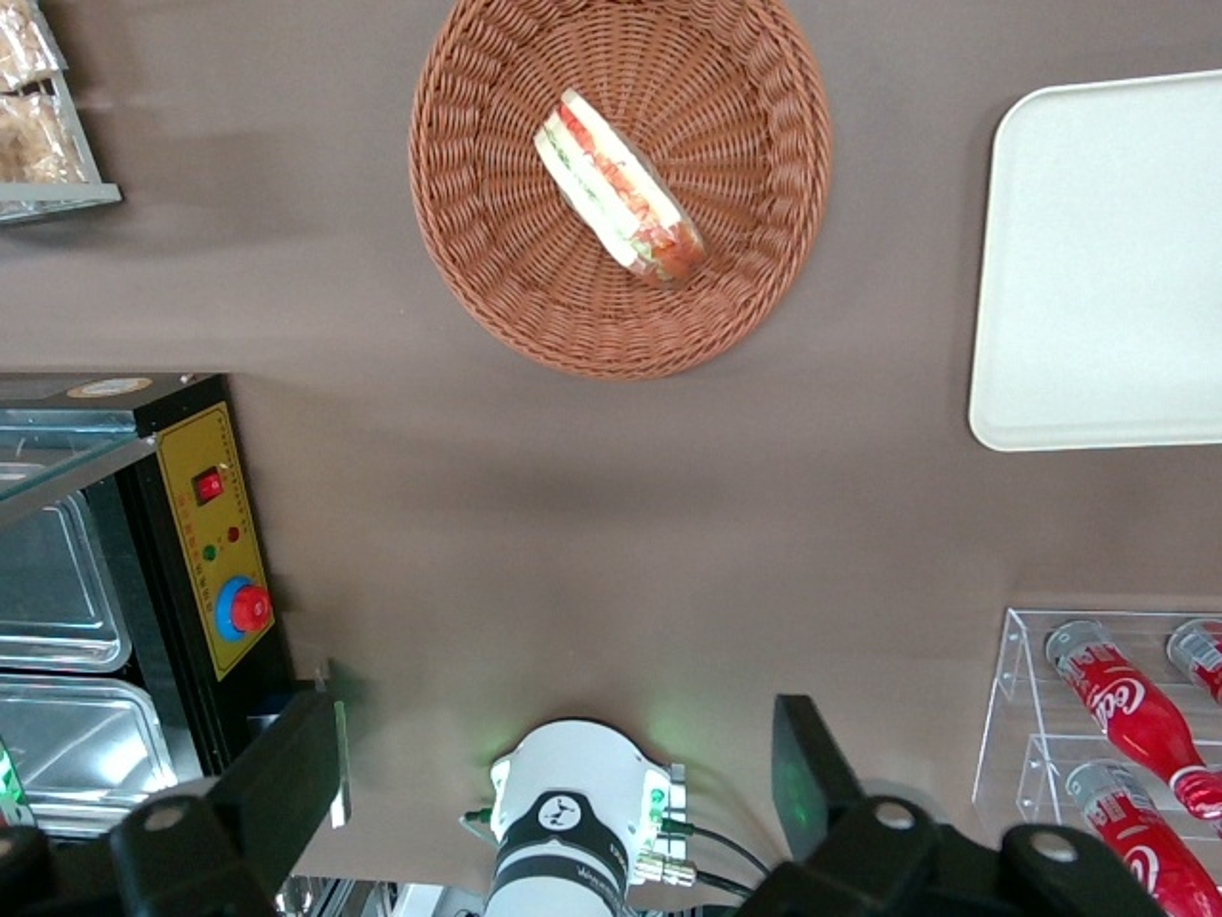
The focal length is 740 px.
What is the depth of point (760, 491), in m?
0.642
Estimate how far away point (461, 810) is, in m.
0.822
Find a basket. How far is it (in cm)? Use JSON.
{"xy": [516, 287], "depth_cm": 58.1}
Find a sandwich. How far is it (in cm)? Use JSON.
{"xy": [615, 184], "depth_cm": 47.4}
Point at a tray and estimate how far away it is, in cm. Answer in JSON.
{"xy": [1108, 266], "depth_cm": 54.5}
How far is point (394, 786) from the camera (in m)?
0.819
